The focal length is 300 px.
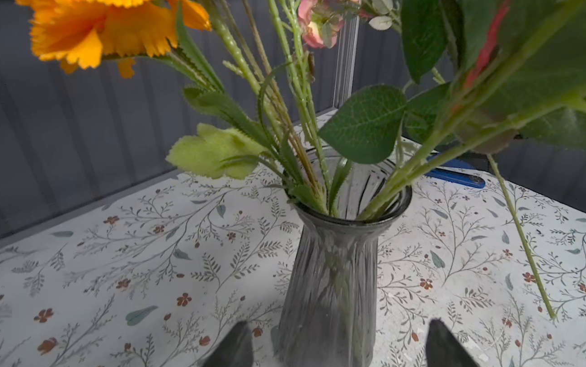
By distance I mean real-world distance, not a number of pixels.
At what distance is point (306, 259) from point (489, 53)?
202 mm

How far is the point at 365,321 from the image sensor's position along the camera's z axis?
26.9 cm

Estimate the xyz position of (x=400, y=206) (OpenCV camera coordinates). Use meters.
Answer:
(0.073, 0.014, 0.196)

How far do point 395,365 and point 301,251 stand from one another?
180 millimetres

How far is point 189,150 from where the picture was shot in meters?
0.194

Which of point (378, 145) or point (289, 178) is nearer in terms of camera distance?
point (378, 145)

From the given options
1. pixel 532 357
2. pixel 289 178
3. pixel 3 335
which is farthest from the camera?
pixel 3 335

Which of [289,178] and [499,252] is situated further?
[499,252]

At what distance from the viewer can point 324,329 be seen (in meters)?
0.276

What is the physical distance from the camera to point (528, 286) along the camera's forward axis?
0.400 m

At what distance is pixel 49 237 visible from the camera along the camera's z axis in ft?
1.586

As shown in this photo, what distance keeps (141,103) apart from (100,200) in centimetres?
16.2

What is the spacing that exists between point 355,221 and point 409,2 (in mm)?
120

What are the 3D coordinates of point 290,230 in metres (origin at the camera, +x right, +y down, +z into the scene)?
(0.000, 0.068, 0.492)

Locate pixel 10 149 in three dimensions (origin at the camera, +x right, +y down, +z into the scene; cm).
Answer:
(-37.4, -4.6, 46.6)

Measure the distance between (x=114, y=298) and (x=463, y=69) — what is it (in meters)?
0.440

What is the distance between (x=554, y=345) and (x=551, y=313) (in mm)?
38

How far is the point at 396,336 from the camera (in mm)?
354

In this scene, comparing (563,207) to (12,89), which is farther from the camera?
(563,207)

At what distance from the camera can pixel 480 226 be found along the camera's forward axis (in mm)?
496

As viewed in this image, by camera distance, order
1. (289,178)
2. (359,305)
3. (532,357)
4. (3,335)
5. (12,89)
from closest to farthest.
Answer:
(289,178) < (359,305) < (532,357) < (3,335) < (12,89)

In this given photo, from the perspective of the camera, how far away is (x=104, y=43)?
0.419 feet

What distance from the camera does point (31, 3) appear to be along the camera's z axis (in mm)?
113
